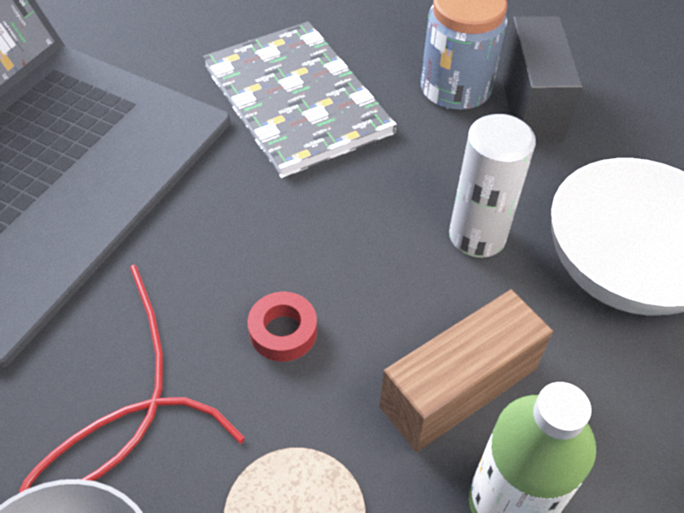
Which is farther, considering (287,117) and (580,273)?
(287,117)

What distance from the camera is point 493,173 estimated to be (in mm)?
617

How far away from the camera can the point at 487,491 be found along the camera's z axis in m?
0.520

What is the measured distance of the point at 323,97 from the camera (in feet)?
2.683

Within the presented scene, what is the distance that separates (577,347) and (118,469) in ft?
1.264

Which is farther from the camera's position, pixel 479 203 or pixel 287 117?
pixel 287 117

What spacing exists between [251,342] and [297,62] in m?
0.351

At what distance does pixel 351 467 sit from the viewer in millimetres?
588

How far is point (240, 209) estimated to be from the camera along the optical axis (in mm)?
741

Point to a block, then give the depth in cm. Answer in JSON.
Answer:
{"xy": [462, 369], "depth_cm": 56.9}

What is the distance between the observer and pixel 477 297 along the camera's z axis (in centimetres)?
68.4

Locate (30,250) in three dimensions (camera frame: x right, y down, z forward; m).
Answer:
(-0.280, -0.006, 0.693)

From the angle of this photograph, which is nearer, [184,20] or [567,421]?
[567,421]

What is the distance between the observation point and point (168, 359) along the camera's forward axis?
642mm

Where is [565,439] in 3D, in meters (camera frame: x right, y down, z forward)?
(0.131, 0.107, 0.452)

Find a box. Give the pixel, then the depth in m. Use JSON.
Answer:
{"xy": [540, 77], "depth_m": 0.749}

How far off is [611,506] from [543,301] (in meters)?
0.184

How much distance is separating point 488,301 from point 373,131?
0.221 metres

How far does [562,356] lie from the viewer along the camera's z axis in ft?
2.131
